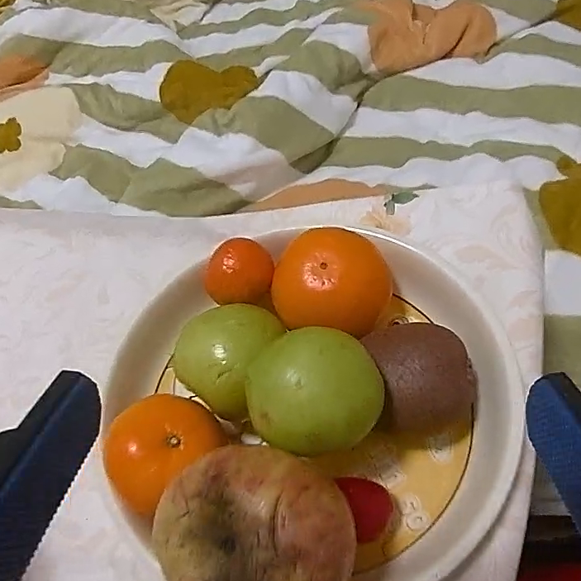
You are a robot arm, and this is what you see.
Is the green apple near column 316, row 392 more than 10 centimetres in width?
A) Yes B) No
B)
